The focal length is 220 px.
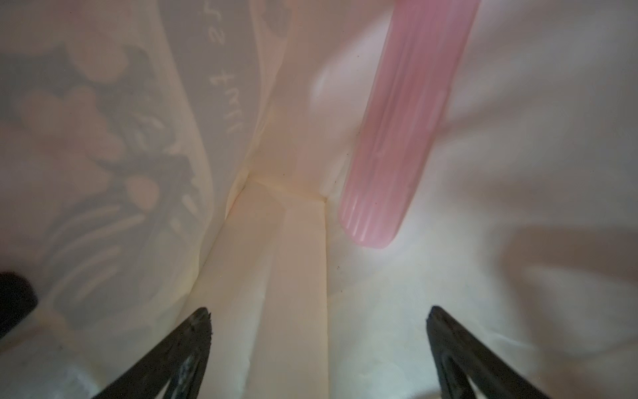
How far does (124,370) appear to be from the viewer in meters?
0.118

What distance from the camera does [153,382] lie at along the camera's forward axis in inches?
2.63

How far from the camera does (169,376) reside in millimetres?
74

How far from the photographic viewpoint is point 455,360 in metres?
0.080

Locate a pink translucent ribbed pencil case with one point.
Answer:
(404, 131)

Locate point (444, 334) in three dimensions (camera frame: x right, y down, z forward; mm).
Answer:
(49, 49, 84)

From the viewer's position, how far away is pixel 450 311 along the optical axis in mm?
138

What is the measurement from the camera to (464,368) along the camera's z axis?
7.4 centimetres

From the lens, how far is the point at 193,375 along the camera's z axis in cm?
8.8

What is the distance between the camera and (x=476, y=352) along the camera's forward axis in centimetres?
7.0
